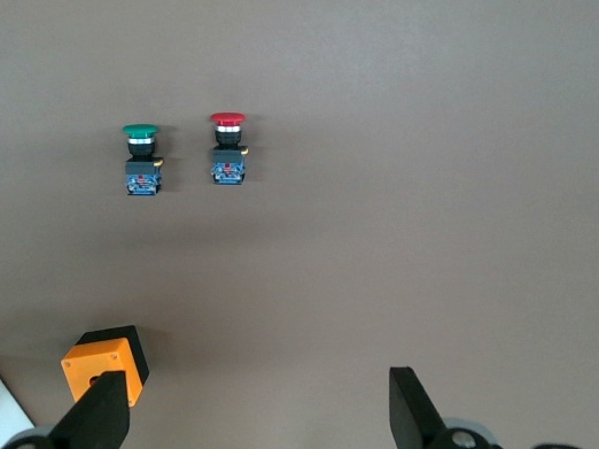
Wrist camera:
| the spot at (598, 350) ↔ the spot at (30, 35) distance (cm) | 80.8 |
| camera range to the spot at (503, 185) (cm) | 53.7 |
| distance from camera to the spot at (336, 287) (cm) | 57.1 |
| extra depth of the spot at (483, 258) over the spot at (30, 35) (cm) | 9.2 |
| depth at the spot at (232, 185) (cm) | 52.9 |
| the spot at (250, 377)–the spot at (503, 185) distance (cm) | 40.9 |
